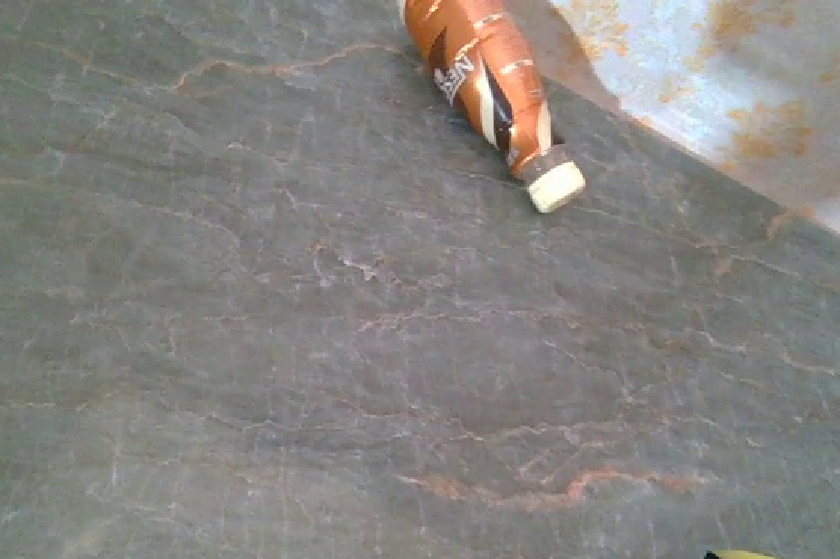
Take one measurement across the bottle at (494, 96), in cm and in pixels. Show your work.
Physical span ≈ 4.8 cm
Endpoints: (465, 113), (538, 74)
Span in pixels = sqrt((538 - 465)^2 + (113 - 74)^2) = 83 px
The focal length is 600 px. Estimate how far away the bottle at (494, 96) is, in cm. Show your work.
Distance from the camera = focal length * physical span / span in pixels = 600 * 4.8 / 83 = 34.7 cm
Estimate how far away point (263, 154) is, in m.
0.34
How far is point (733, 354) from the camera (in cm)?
37.8
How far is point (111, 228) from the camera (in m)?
0.30
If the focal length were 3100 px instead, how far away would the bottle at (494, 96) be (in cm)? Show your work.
Distance from the camera = focal length * physical span / span in pixels = 3100 * 4.8 / 83 = 179.3 cm
